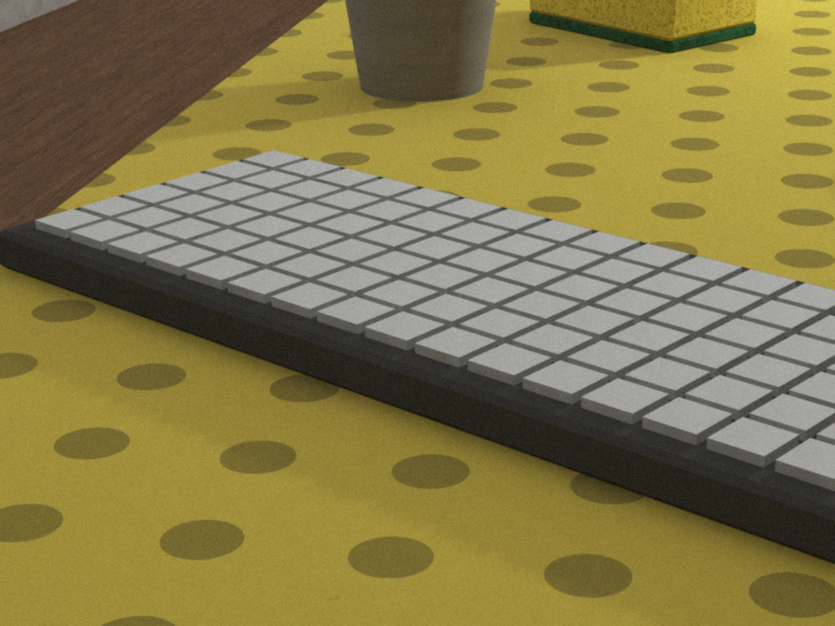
I want to know how far the keyboard seen at <486, 327> is from the camera. Use a full sentence.
Answer: The estimated depth of the keyboard seen at <486, 327> from the camera is 50.3 cm.
Now determine: point <794, 188> or point <461, 228>, which is farther from the camera? Use a full sentence.
Answer: Of point <794, 188> and point <461, 228>, the more distant from the viewpoint is point <794, 188>.
Which has more distance from the camera: point <184, 243> or point <559, 409>? Use a full sentence.
Answer: Seen from the camera, of point <559, 409> and point <184, 243> the further one is point <184, 243>.
How far is point <643, 345> located from the keyboard seen at <486, 327>? Use a full sentence.
Answer: Point <643, 345> and the keyboard seen at <486, 327> are 4.5 cm apart.
What's the distance from my viewpoint to point <643, 345>? Use a full sentence.
Answer: Measured from the camera, point <643, 345> is 48.9 cm away.
